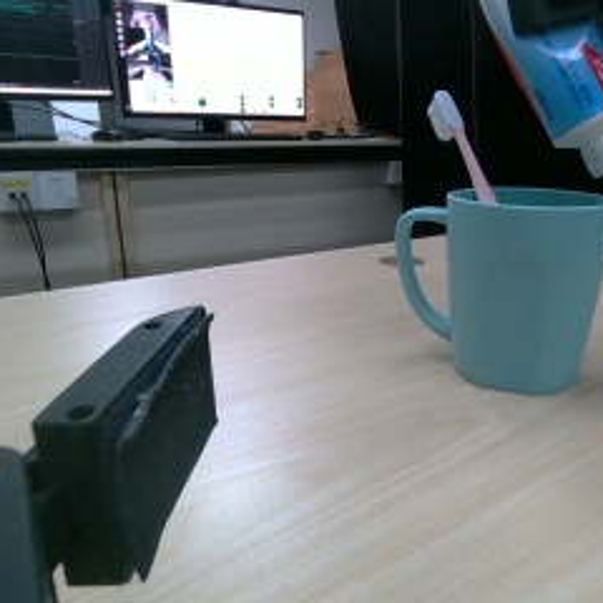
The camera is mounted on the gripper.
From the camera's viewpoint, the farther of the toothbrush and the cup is the toothbrush.
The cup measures 4 inches across.
